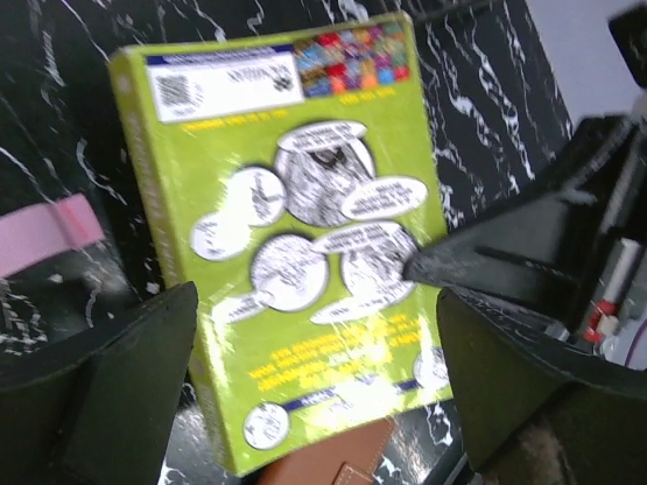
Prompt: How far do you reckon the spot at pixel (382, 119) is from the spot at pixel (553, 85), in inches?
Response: Approximately 16.1 inches.

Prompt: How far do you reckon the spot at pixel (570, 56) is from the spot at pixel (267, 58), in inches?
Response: Approximately 19.6 inches.

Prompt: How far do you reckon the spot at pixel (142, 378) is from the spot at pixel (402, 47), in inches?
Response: Approximately 7.4 inches.

